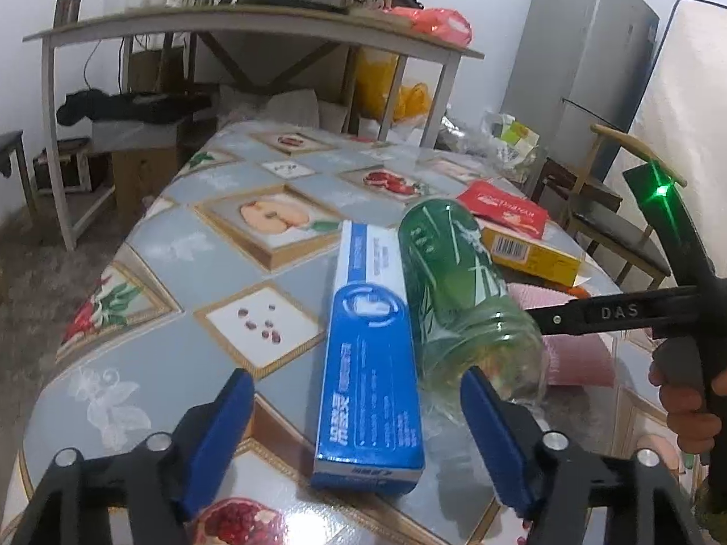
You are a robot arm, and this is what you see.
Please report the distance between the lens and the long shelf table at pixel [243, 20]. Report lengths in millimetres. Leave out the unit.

574

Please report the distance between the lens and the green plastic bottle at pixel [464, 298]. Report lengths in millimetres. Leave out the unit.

186

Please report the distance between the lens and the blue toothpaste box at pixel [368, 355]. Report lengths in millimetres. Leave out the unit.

173

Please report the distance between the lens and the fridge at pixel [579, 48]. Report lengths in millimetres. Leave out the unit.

1219

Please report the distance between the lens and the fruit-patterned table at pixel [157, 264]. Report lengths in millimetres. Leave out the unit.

234

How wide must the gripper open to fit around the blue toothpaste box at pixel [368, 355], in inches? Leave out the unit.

1.8

